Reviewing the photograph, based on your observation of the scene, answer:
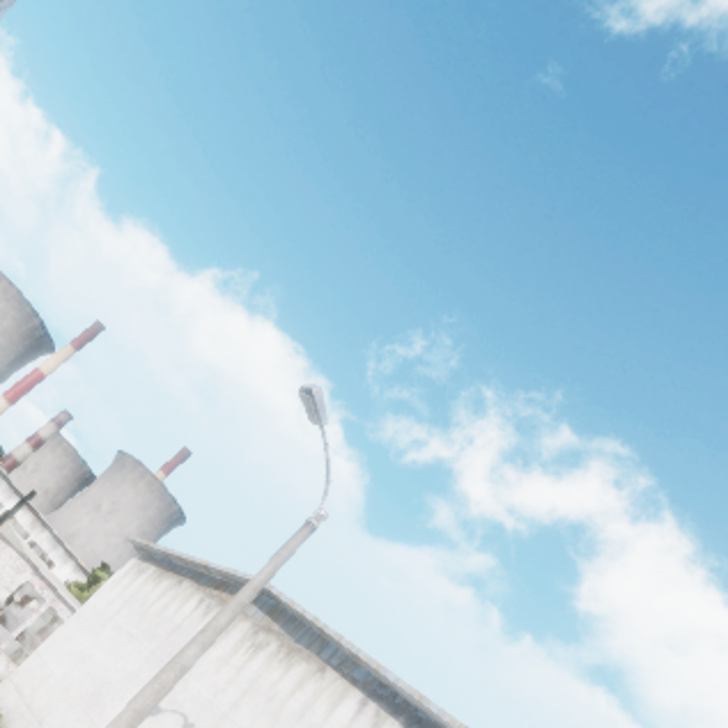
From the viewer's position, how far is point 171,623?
2312 cm

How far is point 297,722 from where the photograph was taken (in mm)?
17824

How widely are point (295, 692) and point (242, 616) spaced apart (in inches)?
156

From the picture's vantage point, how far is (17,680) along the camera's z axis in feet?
78.4

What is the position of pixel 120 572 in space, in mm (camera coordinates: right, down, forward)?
(-9627, 8257, 27017)

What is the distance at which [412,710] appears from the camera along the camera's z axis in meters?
16.9

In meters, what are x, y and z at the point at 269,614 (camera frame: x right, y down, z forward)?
(-2.97, 7.64, 21.59)

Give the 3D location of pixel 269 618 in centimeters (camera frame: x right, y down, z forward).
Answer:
(-295, 772, 2142)

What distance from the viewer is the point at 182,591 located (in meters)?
24.4

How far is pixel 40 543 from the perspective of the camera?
66429 mm

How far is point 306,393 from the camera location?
14.8m

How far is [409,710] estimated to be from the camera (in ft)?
55.6

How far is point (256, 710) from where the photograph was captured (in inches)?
733
